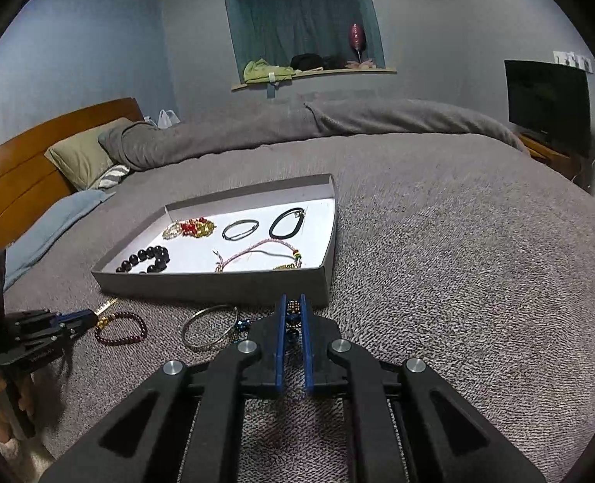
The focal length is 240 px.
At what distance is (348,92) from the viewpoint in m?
1.166

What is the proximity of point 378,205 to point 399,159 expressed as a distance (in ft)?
0.747

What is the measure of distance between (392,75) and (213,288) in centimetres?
247.6

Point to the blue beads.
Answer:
[293, 317]

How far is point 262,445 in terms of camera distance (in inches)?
3.83

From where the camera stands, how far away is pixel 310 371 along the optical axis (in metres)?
0.067

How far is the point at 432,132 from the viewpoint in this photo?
0.634 m

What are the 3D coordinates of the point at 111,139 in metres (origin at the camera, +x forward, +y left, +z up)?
(0.885, 0.975, 0.545)

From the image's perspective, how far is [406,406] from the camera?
0.052m

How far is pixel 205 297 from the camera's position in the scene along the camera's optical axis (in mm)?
182

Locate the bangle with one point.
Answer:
(210, 327)

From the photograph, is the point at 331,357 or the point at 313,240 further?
the point at 313,240

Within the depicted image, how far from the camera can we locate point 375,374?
62 millimetres

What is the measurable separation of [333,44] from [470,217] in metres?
2.911

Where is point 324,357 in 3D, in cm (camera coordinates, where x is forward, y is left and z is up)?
(7.4, -0.9, -3.9)

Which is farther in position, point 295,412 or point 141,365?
point 141,365

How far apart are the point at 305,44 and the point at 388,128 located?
239.0cm

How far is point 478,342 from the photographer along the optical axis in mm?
114

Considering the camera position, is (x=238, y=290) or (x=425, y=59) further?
(x=425, y=59)
